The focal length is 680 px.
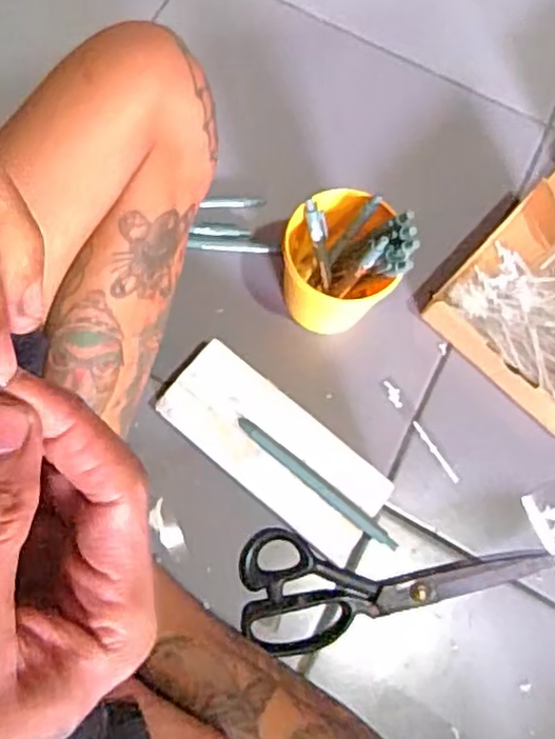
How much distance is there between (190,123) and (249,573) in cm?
33.6

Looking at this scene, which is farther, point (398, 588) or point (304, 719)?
point (398, 588)

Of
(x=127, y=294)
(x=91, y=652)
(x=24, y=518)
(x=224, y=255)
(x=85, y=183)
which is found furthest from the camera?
(x=224, y=255)

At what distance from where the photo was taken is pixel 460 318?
58.3 centimetres

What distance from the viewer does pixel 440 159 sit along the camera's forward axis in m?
0.645

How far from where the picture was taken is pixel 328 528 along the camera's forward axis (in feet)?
1.751

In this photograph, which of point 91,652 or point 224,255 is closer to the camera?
point 91,652

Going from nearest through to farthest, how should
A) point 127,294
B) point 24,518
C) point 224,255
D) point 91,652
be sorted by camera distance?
point 24,518 < point 91,652 < point 127,294 < point 224,255

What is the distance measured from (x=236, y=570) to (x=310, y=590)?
57 mm

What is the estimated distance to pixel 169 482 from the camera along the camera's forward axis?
555 mm

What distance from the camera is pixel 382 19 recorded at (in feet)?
2.134

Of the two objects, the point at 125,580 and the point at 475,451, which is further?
the point at 475,451

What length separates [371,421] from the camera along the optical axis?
0.584 meters

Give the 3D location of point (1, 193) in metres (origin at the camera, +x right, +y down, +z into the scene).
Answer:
(-0.073, -0.047, 0.171)

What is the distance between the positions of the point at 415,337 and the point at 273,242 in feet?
0.491

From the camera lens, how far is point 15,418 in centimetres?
17.9

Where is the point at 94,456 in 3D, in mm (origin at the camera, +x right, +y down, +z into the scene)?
(-51, 22, 193)

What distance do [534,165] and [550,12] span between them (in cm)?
16.0

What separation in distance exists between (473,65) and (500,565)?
0.451 m

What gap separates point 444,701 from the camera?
551 mm

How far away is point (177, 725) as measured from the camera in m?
0.453

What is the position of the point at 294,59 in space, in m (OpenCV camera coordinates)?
(0.017, -0.322, 0.661)

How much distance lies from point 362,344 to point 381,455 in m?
0.091
